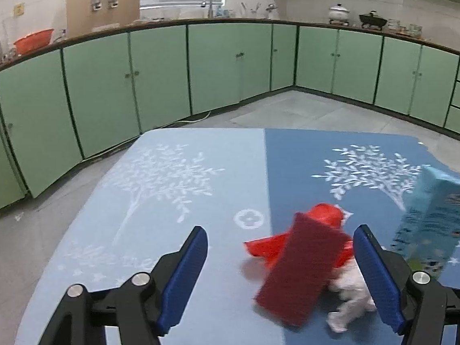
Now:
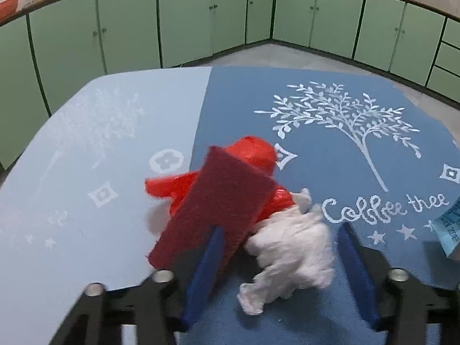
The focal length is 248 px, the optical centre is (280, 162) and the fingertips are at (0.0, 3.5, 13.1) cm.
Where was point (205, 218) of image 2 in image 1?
[299, 268]
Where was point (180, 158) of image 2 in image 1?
[261, 217]
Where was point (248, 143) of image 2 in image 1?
[322, 208]
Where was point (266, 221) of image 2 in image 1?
[344, 268]
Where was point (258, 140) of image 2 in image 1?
[328, 205]
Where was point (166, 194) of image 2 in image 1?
[265, 251]
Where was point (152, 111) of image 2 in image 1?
[223, 172]
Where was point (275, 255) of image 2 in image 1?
[353, 293]
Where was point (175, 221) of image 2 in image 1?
[275, 271]
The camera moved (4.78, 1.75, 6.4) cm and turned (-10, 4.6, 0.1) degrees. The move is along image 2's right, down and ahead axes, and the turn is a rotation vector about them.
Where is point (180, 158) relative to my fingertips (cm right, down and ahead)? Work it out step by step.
In image 1: (261, 217)
Lens distortion: too large to triangulate
Depth ≈ 21.6 cm
Right of the camera ≈ -9.2 cm
Down from the camera ≈ -0.4 cm
Offset = (right, down, depth) - fingertips = (-9.2, -0.4, 21.6) - (0.0, 3.5, 13.1) = (-9.2, -3.9, 8.5) cm
If I closed now, would that point be between the fingertips? no
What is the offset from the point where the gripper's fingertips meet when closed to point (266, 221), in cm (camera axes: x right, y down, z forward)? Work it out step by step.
In image 1: (344, 268)
Lens distortion: too large to triangulate
Depth ≈ 12.7 cm
Right of the camera = (x - centre x) × depth / focal length = (266 - 280) × 12.7 / 248 = -0.7 cm
Down from the camera = (y - centre y) × depth / focal length = (221 - 162) × 12.7 / 248 = 3.0 cm
Offset = (right, down, depth) - fingertips = (-0.7, 3.0, 12.7) - (0.0, 3.5, 13.1) = (-0.7, -0.5, -0.4) cm
If I closed now, would that point be between the fingertips? yes
